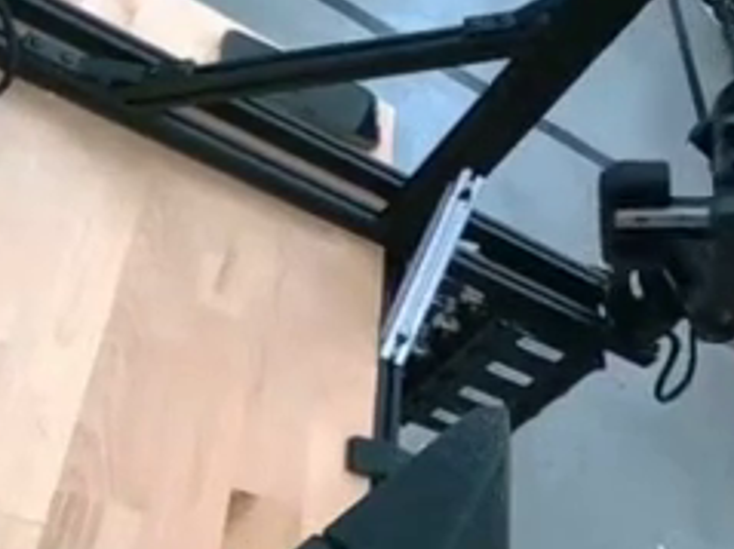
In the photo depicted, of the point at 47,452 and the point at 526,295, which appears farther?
the point at 526,295

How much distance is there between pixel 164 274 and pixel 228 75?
15.8 centimetres

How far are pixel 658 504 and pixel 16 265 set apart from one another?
6.010 ft

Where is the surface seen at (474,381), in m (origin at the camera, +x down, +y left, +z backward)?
(0.099, -0.102, -0.917)

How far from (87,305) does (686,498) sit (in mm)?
1901

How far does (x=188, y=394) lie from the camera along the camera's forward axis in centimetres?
63.9

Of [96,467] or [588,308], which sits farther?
[588,308]

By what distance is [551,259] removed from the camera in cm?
89.5

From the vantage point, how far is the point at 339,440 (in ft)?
2.220

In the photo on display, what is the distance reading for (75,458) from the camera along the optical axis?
1.887 feet

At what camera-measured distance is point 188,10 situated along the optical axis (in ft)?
2.858

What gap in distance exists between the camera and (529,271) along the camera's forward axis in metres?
0.882

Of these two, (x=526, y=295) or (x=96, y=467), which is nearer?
(x=96, y=467)

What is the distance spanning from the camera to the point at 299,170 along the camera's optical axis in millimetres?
807

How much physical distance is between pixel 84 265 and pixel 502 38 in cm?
30.8

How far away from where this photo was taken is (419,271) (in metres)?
0.756

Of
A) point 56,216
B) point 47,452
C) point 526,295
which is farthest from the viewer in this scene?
point 526,295

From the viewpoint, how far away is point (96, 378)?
61.1 cm

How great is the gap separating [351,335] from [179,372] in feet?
0.465

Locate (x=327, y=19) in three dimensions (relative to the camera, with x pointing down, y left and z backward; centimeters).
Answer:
(-61.8, 8.5, -245.9)

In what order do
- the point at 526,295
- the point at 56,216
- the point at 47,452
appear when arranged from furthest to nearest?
the point at 526,295 > the point at 56,216 > the point at 47,452

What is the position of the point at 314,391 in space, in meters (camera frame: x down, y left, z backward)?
(0.079, 0.032, -0.692)

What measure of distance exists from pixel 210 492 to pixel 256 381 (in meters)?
0.090
